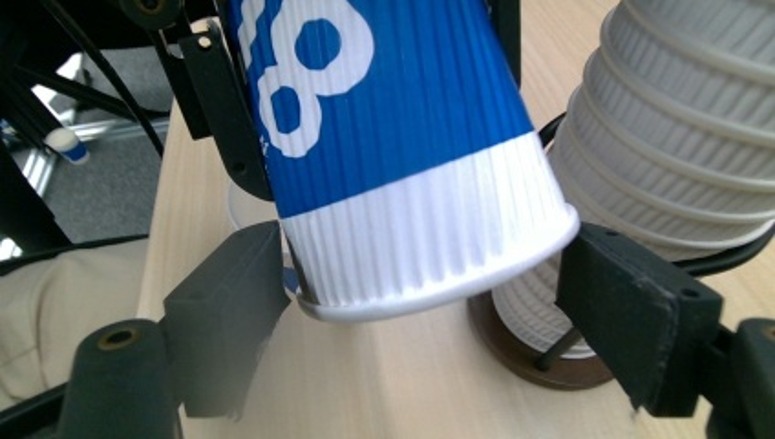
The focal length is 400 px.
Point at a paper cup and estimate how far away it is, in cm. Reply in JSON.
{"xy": [423, 209], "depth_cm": 6.3}
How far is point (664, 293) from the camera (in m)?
0.077
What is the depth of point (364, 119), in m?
0.064
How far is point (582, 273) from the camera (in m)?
0.103
